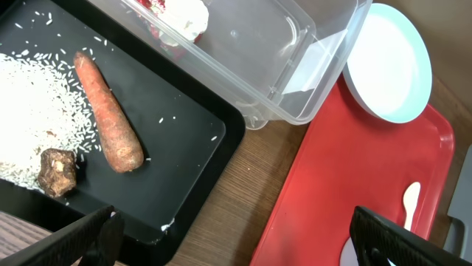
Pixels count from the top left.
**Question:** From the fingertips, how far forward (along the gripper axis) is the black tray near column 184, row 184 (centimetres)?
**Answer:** 16 cm

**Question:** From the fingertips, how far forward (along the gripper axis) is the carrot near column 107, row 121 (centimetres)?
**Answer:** 14 cm

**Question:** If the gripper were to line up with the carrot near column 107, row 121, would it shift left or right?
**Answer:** Left

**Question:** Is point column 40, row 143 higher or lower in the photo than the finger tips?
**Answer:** Higher

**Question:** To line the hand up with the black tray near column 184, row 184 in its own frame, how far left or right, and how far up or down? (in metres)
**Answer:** 0.06 m left, 0.10 m down

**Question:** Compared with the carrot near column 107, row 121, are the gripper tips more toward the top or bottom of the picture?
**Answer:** Bottom

